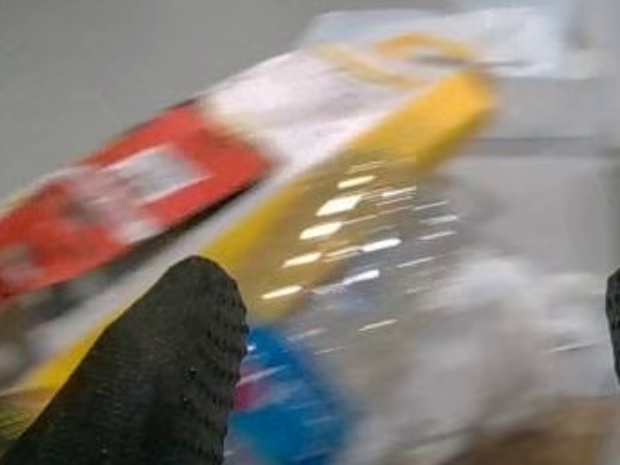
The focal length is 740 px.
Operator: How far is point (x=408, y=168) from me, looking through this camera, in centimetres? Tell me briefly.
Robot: Maybe 21.6 cm.
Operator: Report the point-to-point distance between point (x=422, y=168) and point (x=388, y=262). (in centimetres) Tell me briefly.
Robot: Straight line: 6.3 cm.
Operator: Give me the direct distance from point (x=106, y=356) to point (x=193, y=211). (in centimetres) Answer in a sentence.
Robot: They're about 13.2 cm apart.
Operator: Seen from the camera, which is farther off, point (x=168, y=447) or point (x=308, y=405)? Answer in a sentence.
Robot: Point (x=308, y=405), it's more distant.
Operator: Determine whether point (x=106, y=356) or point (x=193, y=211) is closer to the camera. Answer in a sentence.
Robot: Point (x=106, y=356) is in front.
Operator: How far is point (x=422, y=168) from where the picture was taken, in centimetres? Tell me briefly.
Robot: About 23.0 cm from the camera.
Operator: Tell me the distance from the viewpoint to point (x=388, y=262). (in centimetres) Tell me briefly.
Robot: Around 17.6 cm.
